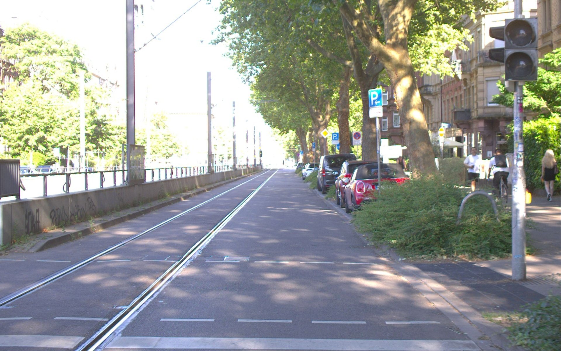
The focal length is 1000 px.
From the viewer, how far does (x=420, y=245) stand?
15.6 m

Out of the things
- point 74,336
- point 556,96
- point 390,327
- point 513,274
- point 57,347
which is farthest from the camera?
point 556,96

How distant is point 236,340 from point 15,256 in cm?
778

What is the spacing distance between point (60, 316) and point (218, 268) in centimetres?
488

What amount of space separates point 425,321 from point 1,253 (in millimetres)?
8277

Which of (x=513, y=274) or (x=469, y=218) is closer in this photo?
(x=513, y=274)

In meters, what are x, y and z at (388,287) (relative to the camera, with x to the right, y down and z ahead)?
(1.27, 1.32, 11.55)

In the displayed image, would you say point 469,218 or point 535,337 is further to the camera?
point 469,218

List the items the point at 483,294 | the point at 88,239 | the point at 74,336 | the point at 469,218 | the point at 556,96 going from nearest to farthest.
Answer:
the point at 74,336 < the point at 483,294 < the point at 469,218 < the point at 88,239 < the point at 556,96

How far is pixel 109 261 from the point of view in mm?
14121

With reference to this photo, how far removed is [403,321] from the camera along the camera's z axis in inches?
354

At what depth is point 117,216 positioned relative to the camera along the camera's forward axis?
2414 cm

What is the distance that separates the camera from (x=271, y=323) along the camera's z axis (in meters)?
8.64

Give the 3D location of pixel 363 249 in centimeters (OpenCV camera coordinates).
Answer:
(147, 132, 1723)

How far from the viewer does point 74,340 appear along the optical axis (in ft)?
25.4

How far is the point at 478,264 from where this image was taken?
1400cm

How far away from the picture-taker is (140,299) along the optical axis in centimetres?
1037

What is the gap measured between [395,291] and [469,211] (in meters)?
4.16

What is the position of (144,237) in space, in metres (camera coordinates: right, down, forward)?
(-2.58, 1.25, 19.25)

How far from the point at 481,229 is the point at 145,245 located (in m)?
5.57

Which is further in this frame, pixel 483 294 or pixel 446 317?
pixel 483 294

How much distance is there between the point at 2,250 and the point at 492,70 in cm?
6231

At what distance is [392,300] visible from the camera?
10.4 m
